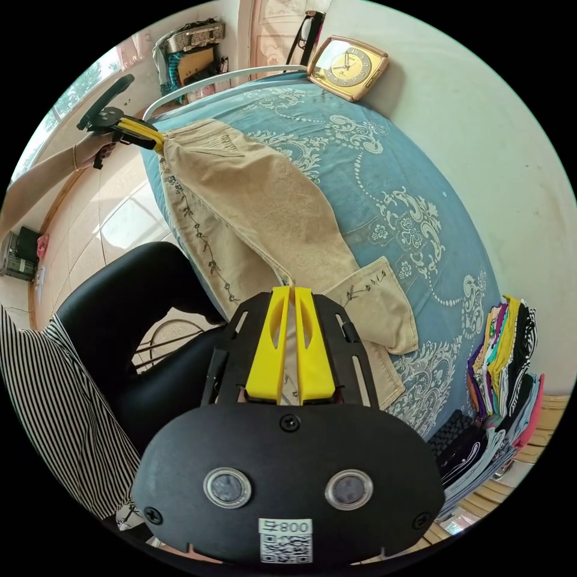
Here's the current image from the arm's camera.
**If I'm looking through this camera, how far away is pixel [386, 184]? [metres]**
0.378 m

**camera to pixel [403, 312] distance pls
[metres]**
0.327 m

**Is pixel [265, 144] at less than 0.26 m from the camera?**
No

**From the camera's viewpoint, is pixel [266, 379] closer in than pixel [161, 314]?**
Yes

**What depth does the camera see pixel [434, 348] at? [metres]**
0.335 m

**Measure the straight-line distance from pixel [419, 387] to pixel [161, 314]. [metres]**
0.641 m

**i need the depth for pixel [419, 387]
[metres]**
0.323 m

